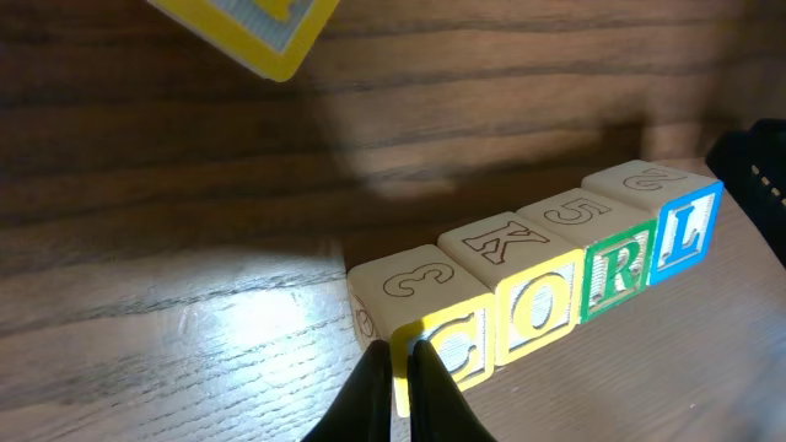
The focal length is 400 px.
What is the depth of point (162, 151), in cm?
8.5
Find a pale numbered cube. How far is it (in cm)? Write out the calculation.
Position in the image: (517, 257)
Edges: (495, 216), (555, 339)
Apparent size = √((555 − 495)² + (339 − 216)²) = 137 px
True size ≈ 4.0 cm
Distance = focal length × true size ÷ apparent size = 400 × 4.0 ÷ 137 = 11.7 cm
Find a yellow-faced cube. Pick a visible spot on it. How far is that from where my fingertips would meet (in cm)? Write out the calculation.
Where the fingertips would meet: at (391, 362), depth ≈ 9.5 cm
Yellow-faced cube: at (419, 300), depth ≈ 9.8 cm
Ahead = object depth − fingertip depth = 9.8 − 9.5 = 0.3 cm
Right of the fingertips ≈ 0.7 cm
Down from the fingertips ≈ -1.4 cm
Total distance = √(ahead² + right² + down²) = √(0.3² + 0.7² + (-1.4)²) = 1.6 cm
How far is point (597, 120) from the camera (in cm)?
13.5
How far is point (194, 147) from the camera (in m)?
0.087
